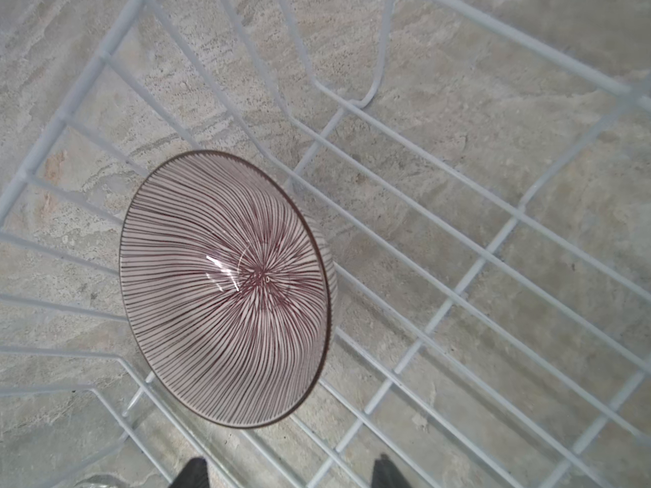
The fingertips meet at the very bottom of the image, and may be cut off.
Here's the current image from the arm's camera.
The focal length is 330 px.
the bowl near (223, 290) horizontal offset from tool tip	3 centimeters left
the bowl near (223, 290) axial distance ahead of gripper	10 centimeters
